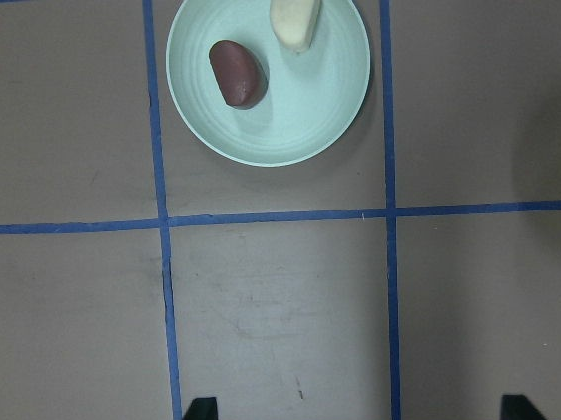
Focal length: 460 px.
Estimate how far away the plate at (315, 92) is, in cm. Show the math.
Real size ≈ 19.5 cm
Edge pixels: (169, 83), (367, 83)
Size in the image = 367 - 169 = 198 px
Distance = focal length · real size / size in the image = 460 · 19.5 / 198 = 45.3 cm
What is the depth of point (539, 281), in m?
0.486
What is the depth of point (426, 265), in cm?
48.9
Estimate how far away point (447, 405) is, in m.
0.503
